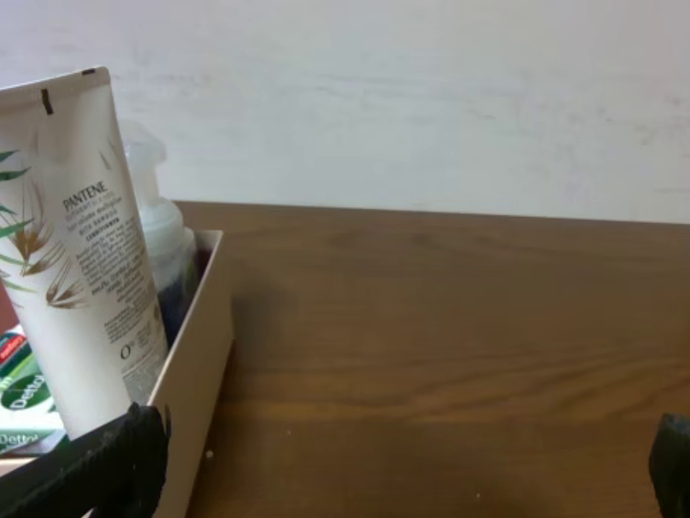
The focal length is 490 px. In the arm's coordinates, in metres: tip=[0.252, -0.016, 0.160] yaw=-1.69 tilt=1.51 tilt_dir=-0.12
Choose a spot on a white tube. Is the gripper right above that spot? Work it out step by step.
White tube: at (29, 135)
Going straight down, the gripper lands: below the picture
Gap right in the picture: about -0.127 m
Gap up in the picture: about 0.093 m
Picture right, in the arm's axes = (cos(yaw), sin(yaw)) = (cos(-1.69), sin(-1.69)) = (-0.119, -0.993)
Picture up, in the arm's axes = (-sin(yaw), cos(yaw)) = (0.993, -0.119)
Move = gap right * picture right + gap up * picture up = -0.127 * (-0.119, -0.993) + 0.093 * (0.993, -0.119) = (0.107, 0.115) m
Target = tip + move = (0.252, -0.016) + (0.107, 0.115) = (0.359, 0.099) m
Distance to move = sqrt(0.107^2 + 0.115^2) = 0.157 m
Lined up (within 0.02 m)? 0.157 >= 0.02, so no
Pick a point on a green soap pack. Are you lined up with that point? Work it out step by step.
Green soap pack: at (15, 429)
Going straight down, the gripper lands: below the picture
Gap right in the picture: about -0.205 m
Gap up in the picture: about 0.120 m
Picture right, in the arm's axes = (cos(yaw), sin(yaw)) = (cos(-1.69), sin(-1.69)) = (-0.119, -0.993)
Picture up, in the arm's axes = (-sin(yaw), cos(yaw)) = (0.993, -0.119)
Move = gap right * picture right + gap up * picture up = -0.205 * (-0.119, -0.993) + 0.120 * (0.993, -0.119) = (0.144, 0.189) m
Target = tip + move = (0.252, -0.016) + (0.144, 0.189) = (0.396, 0.173) m
Distance to move = sqrt(0.144^2 + 0.189^2) = 0.238 m
Lined up (within 0.02 m)? 0.238 >= 0.02, so no
